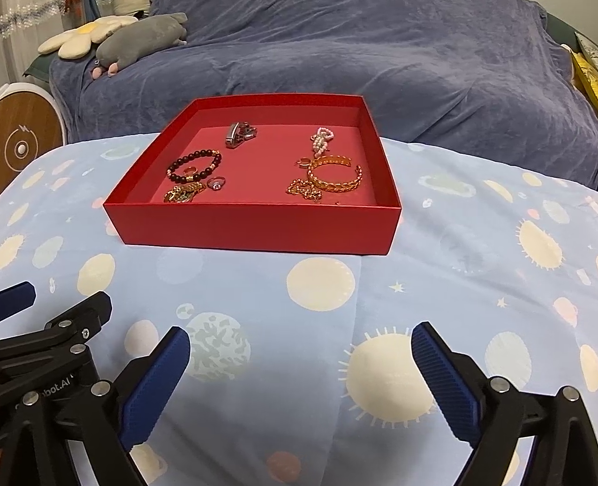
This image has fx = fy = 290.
[INFO] camera-to-spot at pixel column 156, row 81 distance: 76.1 centimeters
[INFO] camera-to-spot at pixel column 314, row 381 distance: 16.3 centimeters
[INFO] camera-to-spot at pixel column 173, row 252 distance: 23.3 centimeters
[INFO] camera-to-spot at pixel column 129, row 197 distance: 24.2 centimeters
[INFO] camera-to-spot at pixel column 438, row 188 distance: 28.2 centimeters
[INFO] camera-to-spot at pixel column 324, row 266 distance: 22.3 centimeters
[INFO] the spot at pixel column 509, row 317 distance to camera: 18.1 centimeters
[INFO] Euclidean distance the spot at pixel column 438, row 188 to the spot at pixel column 314, row 381: 23.4 centimeters
